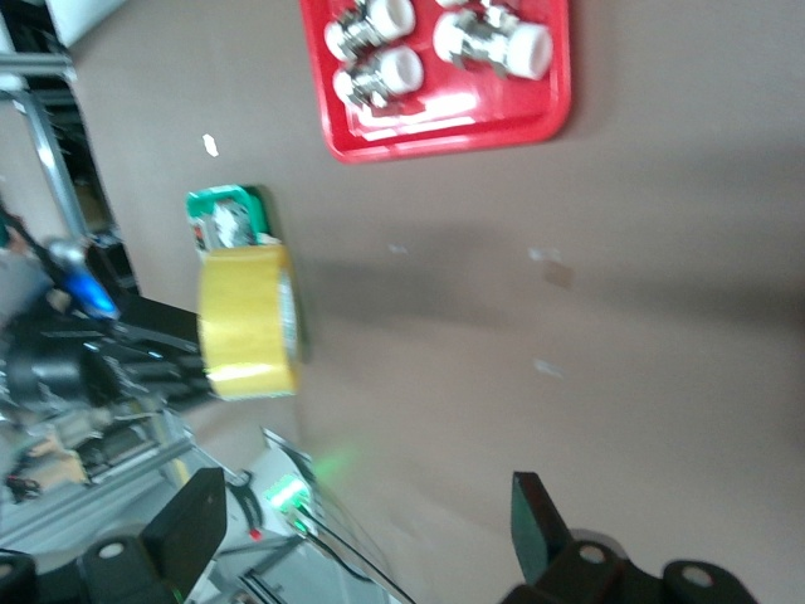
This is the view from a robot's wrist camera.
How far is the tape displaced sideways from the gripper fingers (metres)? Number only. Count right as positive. -0.091
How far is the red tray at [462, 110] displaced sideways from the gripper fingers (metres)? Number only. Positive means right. +0.073
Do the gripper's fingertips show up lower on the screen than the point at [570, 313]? yes
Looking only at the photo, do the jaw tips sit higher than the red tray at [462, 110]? no
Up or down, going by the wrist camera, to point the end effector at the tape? up
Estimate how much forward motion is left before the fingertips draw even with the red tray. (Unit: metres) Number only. 0.367
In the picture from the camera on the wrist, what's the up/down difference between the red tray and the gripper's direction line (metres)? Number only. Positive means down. -0.220
